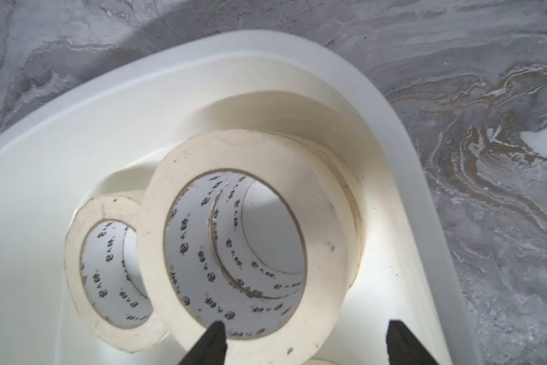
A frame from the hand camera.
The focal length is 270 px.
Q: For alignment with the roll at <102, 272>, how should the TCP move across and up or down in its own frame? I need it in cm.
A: left 18.1 cm / down 8.0 cm
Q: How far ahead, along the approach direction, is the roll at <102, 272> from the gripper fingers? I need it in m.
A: 0.113 m
